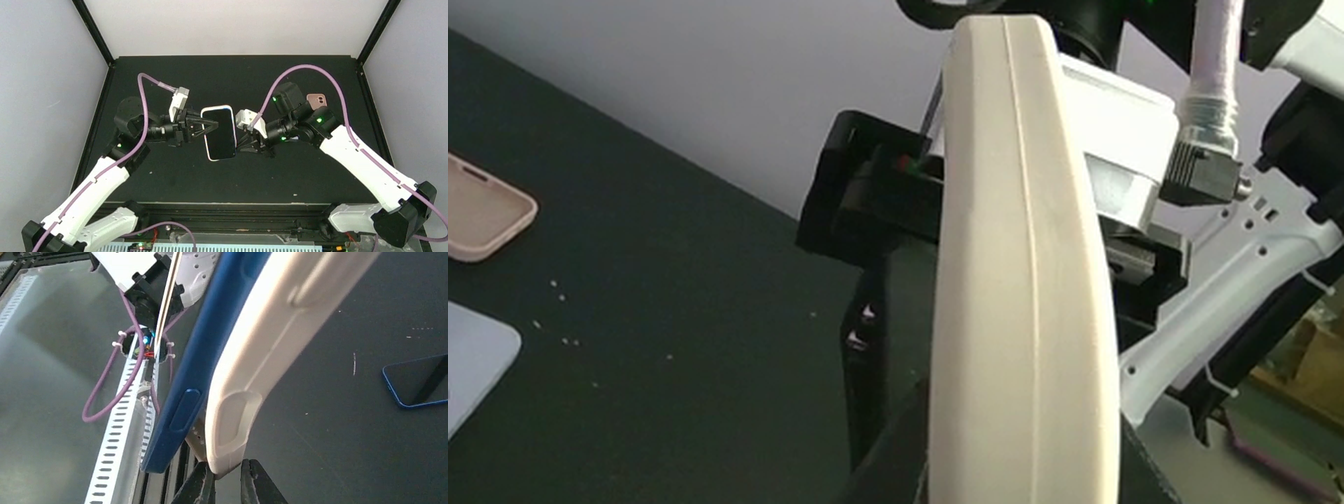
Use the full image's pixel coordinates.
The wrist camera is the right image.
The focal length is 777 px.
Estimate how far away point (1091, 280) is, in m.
0.066
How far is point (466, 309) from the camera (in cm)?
47.3
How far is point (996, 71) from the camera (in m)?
0.085
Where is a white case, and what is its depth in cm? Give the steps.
Position in the image: (1019, 325)
Edge pixels: (935, 318), (1114, 318)
Apparent size = 1114 - 935 = 179 px
Actual size ≈ 1.5 cm
Distance from the camera = focal length * actual size / apparent size = 777 * 1.5 / 179 = 6.5 cm
